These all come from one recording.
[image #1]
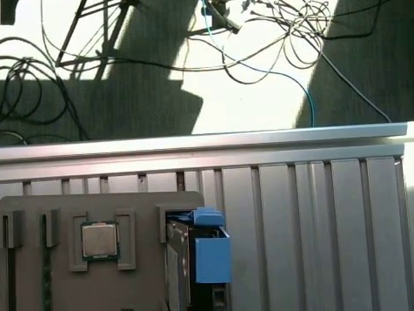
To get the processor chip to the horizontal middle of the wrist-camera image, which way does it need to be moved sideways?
right
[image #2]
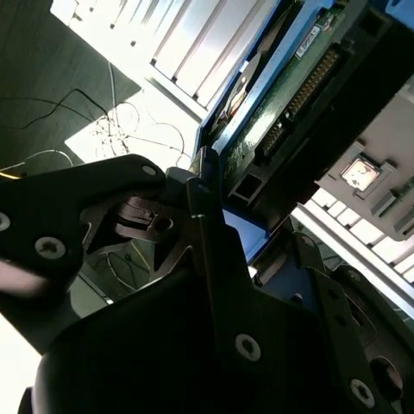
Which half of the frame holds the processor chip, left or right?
right
